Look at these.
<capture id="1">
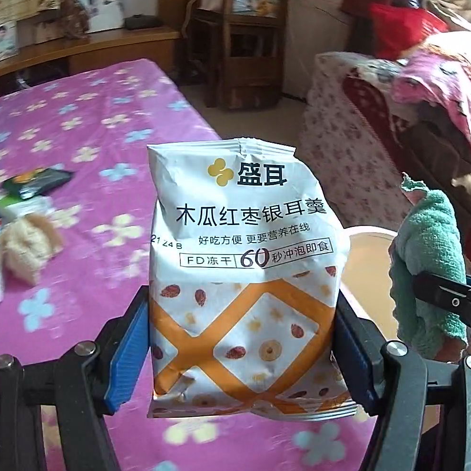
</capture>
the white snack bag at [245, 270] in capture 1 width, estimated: 6.7 centimeters
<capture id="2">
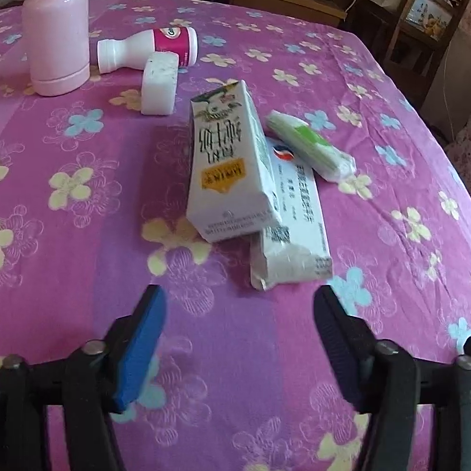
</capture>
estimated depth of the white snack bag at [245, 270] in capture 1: 10.0 centimeters
